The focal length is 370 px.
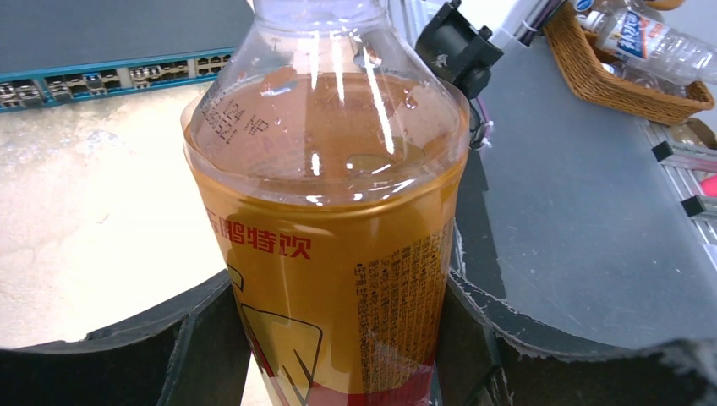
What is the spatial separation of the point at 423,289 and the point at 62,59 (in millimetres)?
417

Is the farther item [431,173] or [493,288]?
[493,288]

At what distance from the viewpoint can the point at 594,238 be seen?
0.502 metres

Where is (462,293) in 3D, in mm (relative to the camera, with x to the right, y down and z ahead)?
(28, 25, 102)

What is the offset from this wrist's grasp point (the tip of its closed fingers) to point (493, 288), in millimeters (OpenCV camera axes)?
(152, 70, 258)

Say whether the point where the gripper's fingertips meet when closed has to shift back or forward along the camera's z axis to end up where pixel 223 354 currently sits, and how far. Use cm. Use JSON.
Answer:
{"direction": "back", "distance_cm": 4.5}

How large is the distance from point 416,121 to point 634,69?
0.785m

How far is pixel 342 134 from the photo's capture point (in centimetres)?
7.1

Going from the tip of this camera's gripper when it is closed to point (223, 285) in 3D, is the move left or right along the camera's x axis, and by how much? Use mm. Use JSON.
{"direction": "left", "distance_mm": 34}

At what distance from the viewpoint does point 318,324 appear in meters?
0.081

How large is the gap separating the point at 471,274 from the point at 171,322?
1.207 ft

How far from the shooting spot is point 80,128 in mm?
354

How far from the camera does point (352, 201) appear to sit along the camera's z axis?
6.5 cm

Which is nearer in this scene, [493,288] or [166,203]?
[166,203]

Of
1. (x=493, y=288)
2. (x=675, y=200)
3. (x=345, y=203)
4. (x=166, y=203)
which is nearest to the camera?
(x=345, y=203)

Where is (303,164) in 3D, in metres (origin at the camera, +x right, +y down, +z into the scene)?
(-0.011, -0.008, 0.069)

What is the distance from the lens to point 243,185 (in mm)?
68

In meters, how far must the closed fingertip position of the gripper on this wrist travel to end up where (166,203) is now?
0.268

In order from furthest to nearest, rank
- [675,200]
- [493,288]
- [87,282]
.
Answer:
1. [675,200]
2. [493,288]
3. [87,282]

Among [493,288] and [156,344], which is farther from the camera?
[493,288]

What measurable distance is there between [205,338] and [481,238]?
0.390 metres

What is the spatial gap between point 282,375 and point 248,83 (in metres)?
0.073

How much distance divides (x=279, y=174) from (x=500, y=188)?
466mm

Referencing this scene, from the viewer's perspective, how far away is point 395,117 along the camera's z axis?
0.074m

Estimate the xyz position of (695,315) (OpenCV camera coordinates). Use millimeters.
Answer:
(453, 151, 493)

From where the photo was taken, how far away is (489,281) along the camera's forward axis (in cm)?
41.0

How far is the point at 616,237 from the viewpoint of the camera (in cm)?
51.9
